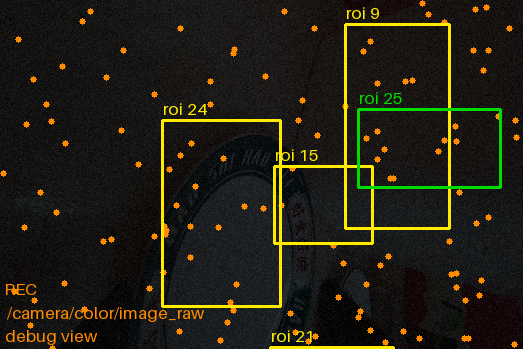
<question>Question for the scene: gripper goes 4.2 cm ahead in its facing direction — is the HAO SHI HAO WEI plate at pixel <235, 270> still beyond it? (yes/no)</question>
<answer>yes</answer>
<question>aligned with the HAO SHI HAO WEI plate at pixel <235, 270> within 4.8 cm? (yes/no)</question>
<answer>no</answer>
